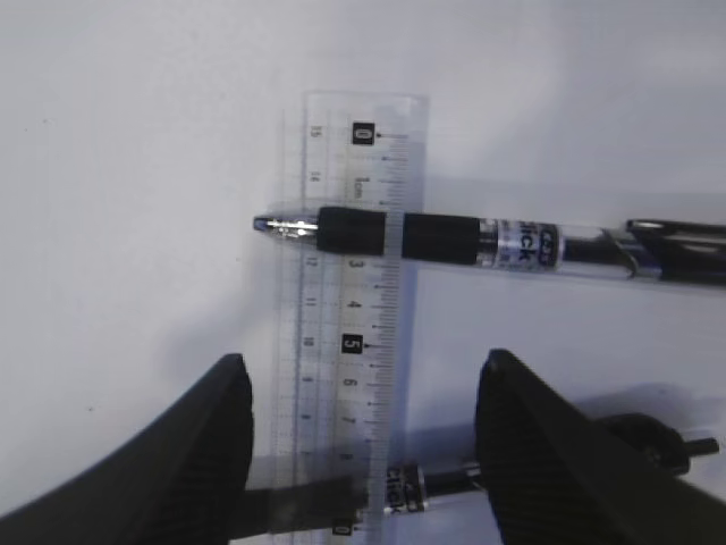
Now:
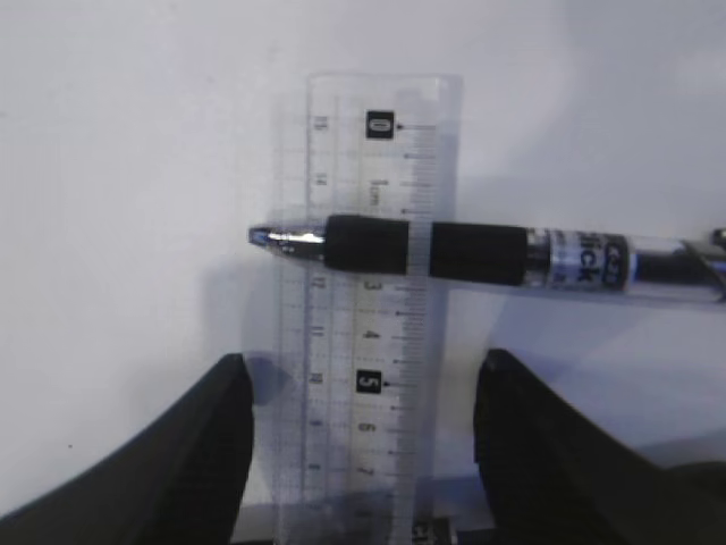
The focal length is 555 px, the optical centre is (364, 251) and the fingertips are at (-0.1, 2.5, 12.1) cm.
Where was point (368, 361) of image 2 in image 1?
[352, 327]
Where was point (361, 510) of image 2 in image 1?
[344, 453]
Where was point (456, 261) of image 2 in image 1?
[423, 245]
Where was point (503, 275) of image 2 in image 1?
[460, 256]
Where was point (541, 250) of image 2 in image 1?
[490, 236]
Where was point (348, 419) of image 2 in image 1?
[335, 376]
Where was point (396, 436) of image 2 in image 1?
[374, 389]
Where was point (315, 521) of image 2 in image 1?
[307, 463]
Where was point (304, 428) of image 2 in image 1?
[298, 384]
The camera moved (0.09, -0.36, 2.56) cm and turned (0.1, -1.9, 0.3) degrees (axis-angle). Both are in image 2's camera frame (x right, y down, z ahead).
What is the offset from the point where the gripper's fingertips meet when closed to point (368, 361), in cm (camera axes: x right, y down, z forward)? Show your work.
Same point in image 1: (352, 327)
Lens distortion: small
With the camera's turn undone = (352, 327) rotated by (-0.1, 1.9, -0.3) degrees = (371, 328)
Parallax in y = 328 - 361 = -33 px
Pixels from centre = 328 - 251 = 77 px
Depth = (focal length * move down - pixels from centre * move ahead) / parallax = (555 * (-0.36) - 77 * 2.56) / (-33) = (-199.8 - 197.12) / (-33) = -396.92 / (-33) = 12.0 cm
Right of the camera = (x - centre x) * depth / focal length = (368 - 364) * 12.0 / 555 = 0.1 cm
Down from the camera = (y - centre y) * depth / focal length = (361 - 251) * 12.0 / 555 = 2.4 cm
From the fingertips = (right, down, depth) - fingertips = (0.1, 2.4, 12.0) - (-0.1, 2.5, 12.1) = (0.2, -0.1, -0.1) cm
If I closed now, would that point be between the fingertips? yes
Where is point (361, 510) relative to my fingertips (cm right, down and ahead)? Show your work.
Same point in image 1: (344, 453)
Lens distortion: small
With the camera's turn undone = (344, 453) rotated by (-0.1, 1.9, -0.3) degrees = (363, 454)
Parallax in y = 454 - 510 = -56 px
Pixels from centre = 454 - 251 = 203 px
Depth = (focal length * move down - pixels from centre * move ahead) / parallax = (555 * (-0.36) - 203 * 2.56) / (-56) = (-199.8 - 519.68) / (-56) = -719.48 / (-56) = 12.8 cm
Right of the camera = (x - centre x) * depth / focal length = (361 - 364) * 12.8 / 555 = -0.1 cm
Down from the camera = (y - centre y) * depth / focal length = (510 - 251) * 12.8 / 555 = 6.0 cm
From the fingertips = (right, down, depth) - fingertips = (-0.1, 6.0, 12.8) - (-0.1, 2.5, 12.1) = (0.0, 3.5, 0.7) cm
If I closed now, would that point be between the fingertips? no
